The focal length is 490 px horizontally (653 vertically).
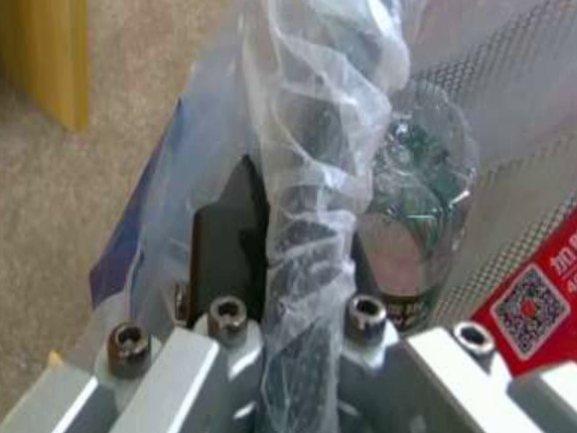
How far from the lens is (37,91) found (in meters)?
0.507

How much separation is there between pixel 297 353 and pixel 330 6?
61 mm

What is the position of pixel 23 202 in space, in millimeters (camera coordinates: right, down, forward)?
(-271, -10, 467)

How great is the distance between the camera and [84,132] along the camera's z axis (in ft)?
1.768

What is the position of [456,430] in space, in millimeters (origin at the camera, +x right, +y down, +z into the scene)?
(25, 25, 80)

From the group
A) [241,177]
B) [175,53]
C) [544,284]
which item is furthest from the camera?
[175,53]

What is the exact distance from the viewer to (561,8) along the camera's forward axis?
17.1cm

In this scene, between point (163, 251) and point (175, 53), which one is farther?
point (175, 53)

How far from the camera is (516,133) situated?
0.682ft

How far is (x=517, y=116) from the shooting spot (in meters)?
0.204

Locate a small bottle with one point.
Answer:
(413, 222)

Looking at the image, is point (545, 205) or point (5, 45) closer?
point (545, 205)

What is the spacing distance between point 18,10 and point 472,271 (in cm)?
45.2

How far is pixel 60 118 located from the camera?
518 millimetres

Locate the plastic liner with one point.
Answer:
(316, 138)

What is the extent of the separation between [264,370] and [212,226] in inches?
1.23

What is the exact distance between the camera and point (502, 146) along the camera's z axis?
21.1 centimetres

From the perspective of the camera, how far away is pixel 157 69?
0.689 metres

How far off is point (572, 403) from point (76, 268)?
44.9 centimetres
